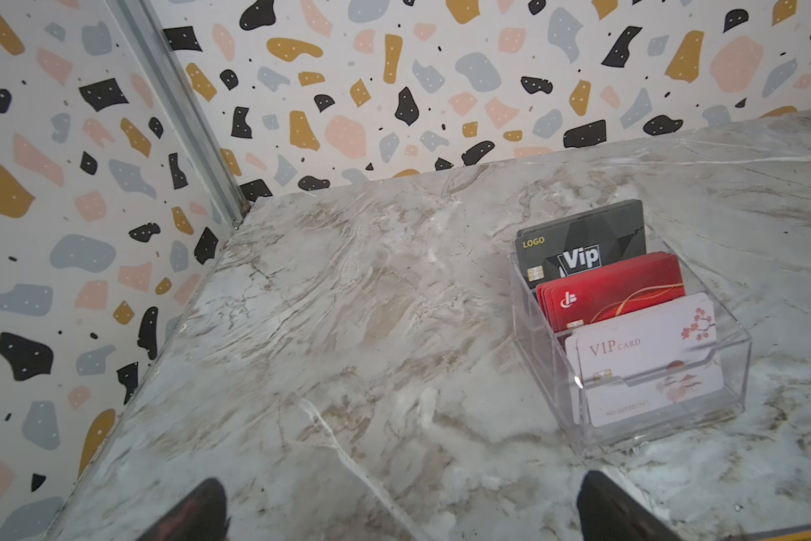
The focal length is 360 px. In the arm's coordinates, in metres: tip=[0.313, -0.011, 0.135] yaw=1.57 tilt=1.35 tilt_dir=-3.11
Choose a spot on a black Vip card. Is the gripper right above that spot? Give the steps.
Black Vip card: pixel (583, 247)
Going straight down, the gripper lands: below the image
Error right in the image ≈ 0.123 m
Error up in the image ≈ 0.172 m
Image right, in the arm's axes = (cos(yaw), sin(yaw)) = (cos(1.57), sin(1.57)) = (0.001, 1.000)
Image up, in the arm's axes = (-sin(yaw), cos(yaw)) = (-1.000, 0.001)
Move = error right · image right + error up · image up = 0.123 · (0.001, 1.000) + 0.172 · (-1.000, 0.001) = (-0.172, 0.123) m
Goal = tip + move = (0.313, -0.011) + (-0.172, 0.123) = (0.141, 0.112) m
Distance to move = √((-0.172)² + 0.123²) = 0.211 m
Lined up (within 0.02 m)? 0.211 ≥ 0.02, so no
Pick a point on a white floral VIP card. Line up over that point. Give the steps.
White floral VIP card: pixel (653, 363)
Going straight down, the gripper lands: below the image
Error right in the image ≈ 0.140 m
Error up in the image ≈ 0.098 m
Image right, in the arm's axes = (cos(yaw), sin(yaw)) = (cos(1.57), sin(1.57)) = (0.001, 1.000)
Image up, in the arm's axes = (-sin(yaw), cos(yaw)) = (-1.000, 0.001)
Move = error right · image right + error up · image up = 0.140 · (0.001, 1.000) + 0.098 · (-1.000, 0.001) = (-0.098, 0.140) m
Goal = tip + move = (0.313, -0.011) + (-0.098, 0.140) = (0.215, 0.129) m
Distance to move = √((-0.098)² + 0.140²) = 0.171 m
Lined up before moving (within 0.02 m)? 0.171 ≥ 0.02, so no
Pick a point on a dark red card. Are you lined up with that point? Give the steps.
Dark red card: pixel (615, 290)
Going straight down, the gripper lands: below the image
Error right in the image ≈ 0.132 m
Error up in the image ≈ 0.138 m
Image right, in the arm's axes = (cos(yaw), sin(yaw)) = (cos(1.57), sin(1.57)) = (0.001, 1.000)
Image up, in the arm's axes = (-sin(yaw), cos(yaw)) = (-1.000, 0.001)
Move = error right · image right + error up · image up = 0.132 · (0.001, 1.000) + 0.138 · (-1.000, 0.001) = (-0.138, 0.132) m
Goal = tip + move = (0.313, -0.011) + (-0.138, 0.132) = (0.175, 0.121) m
Distance to move = √((-0.138)² + 0.132²) = 0.191 m
Lined up (within 0.02 m)? 0.191 ≥ 0.02, so no
